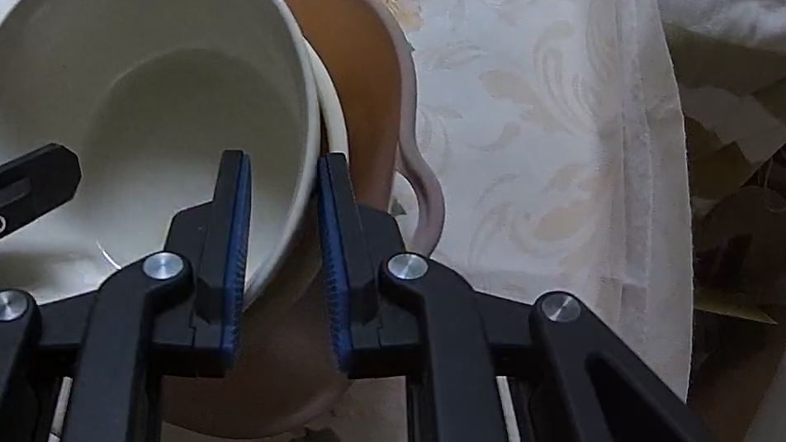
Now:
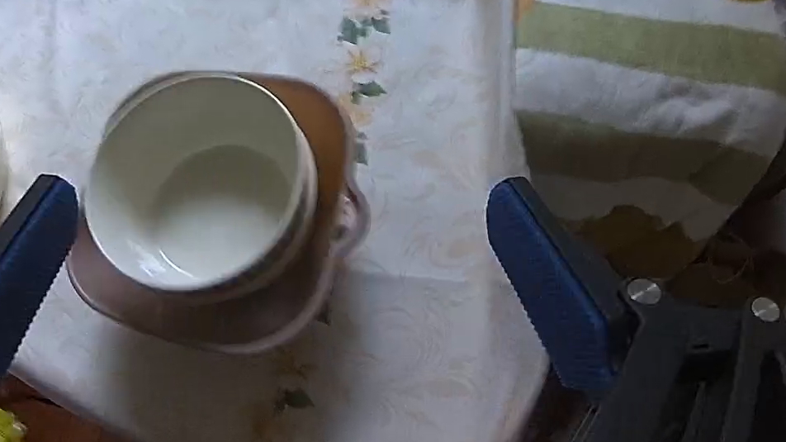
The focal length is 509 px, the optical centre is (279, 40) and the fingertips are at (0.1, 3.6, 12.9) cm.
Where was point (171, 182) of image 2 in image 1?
[108, 116]
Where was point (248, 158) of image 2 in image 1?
[223, 71]
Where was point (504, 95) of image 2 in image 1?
out of view
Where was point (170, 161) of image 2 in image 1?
[105, 81]
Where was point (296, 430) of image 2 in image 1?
out of view
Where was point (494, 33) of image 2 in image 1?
out of view
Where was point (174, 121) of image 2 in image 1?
[106, 15]
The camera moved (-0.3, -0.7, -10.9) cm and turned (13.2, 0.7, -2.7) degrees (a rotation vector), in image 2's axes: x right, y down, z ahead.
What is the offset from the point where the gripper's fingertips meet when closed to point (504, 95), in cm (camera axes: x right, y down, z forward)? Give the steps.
In image 1: out of view, so can't triangulate
Estimated depth ~ 24.8 cm
Right of the camera ~ 11.8 cm
Down from the camera ~ 2.9 cm
From the fingertips = (right, down, depth) - fingertips = (11.8, 2.9, 24.8) - (0.1, 3.6, 12.9) = (11.7, -0.7, 11.9) cm
Would closing now pinch that exact spot? no
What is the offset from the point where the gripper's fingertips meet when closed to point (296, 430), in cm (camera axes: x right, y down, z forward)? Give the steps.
In image 1: out of view, so can't triangulate
Estimated depth ~ 20.6 cm
Right of the camera ~ 0.9 cm
Down from the camera ~ 20.2 cm
From the fingertips = (right, down, depth) - fingertips = (0.9, 20.2, 20.6) - (0.1, 3.6, 12.9) = (0.8, 16.6, 7.7) cm
Would closing now pinch that exact spot? no
